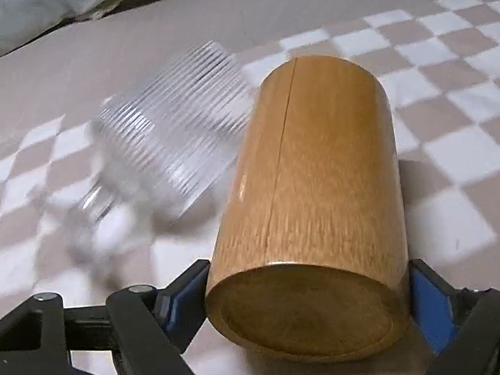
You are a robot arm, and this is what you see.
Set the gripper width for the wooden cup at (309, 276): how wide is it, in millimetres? The true width of the wooden cup at (309, 276) is 59mm.
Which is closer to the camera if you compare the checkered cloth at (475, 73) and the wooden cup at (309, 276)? Between the checkered cloth at (475, 73) and the wooden cup at (309, 276), the lens is nearest to the wooden cup.
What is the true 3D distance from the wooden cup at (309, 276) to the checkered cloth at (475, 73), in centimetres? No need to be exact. The straight-line distance between the wooden cup at (309, 276) and the checkered cloth at (475, 73) is 23cm.
